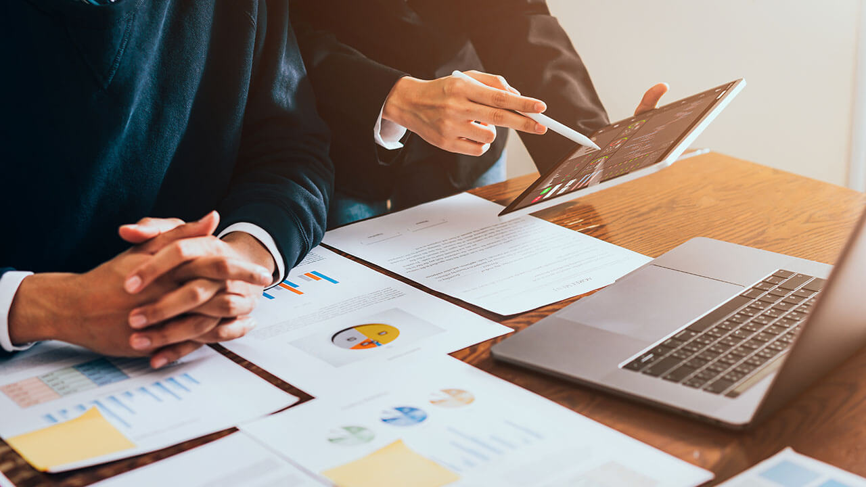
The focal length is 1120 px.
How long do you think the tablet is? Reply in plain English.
Roughly 285 mm.

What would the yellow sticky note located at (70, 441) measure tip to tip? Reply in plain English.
It's about 80 mm long.

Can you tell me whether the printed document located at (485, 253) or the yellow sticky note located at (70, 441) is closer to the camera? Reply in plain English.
Looks like the yellow sticky note.

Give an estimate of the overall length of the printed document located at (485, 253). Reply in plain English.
I'd guess 333 mm.

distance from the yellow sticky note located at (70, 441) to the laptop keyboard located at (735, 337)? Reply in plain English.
They're about 519 mm apart.

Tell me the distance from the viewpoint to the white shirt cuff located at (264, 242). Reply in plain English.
1059 mm from the camera.

